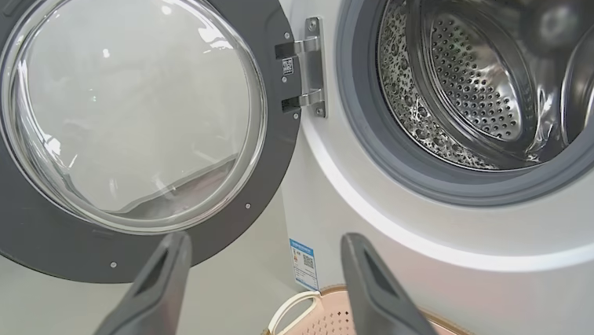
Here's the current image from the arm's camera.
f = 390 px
### Can you tell how far pixel column 453, row 228 is from the camera in mm? Tell me briefly.
501mm or so.

### Say the depth of pixel column 52, row 82. (Unit: mm) Tell me briefly.
Close to 374mm.

### In this picture, how far from the camera is pixel column 20, row 124 in mm? Answer in a sentence.
That's 364mm.

### Going by depth from the camera, is pixel column 161, row 278 the nearer one relative to pixel column 307, row 325? Yes or no?
yes

### Pixel column 398, row 211 is how far from the camera in mm? Answer in a sentence.
Its depth is about 549mm.

### Quick one: depth of pixel column 157, row 14 in mm? Answer in a sentence.
The camera is 425mm from pixel column 157, row 14.

### Checking: how far is pixel column 161, row 278 from pixel column 157, row 14 in mm? Answer in a sentence.
The distance is about 402mm.

